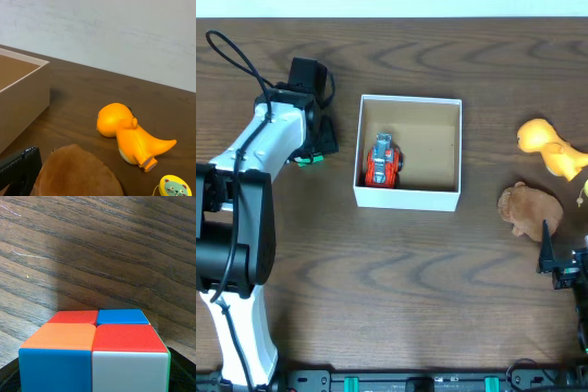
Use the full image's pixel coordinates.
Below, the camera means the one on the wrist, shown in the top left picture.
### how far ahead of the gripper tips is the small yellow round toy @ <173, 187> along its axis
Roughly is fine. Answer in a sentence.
Along where the gripper points, the separation between its tips and the small yellow round toy @ <173, 187> is 12 centimetres.

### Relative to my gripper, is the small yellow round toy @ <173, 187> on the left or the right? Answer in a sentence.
Compared with the jaws, the small yellow round toy @ <173, 187> is off to the right.

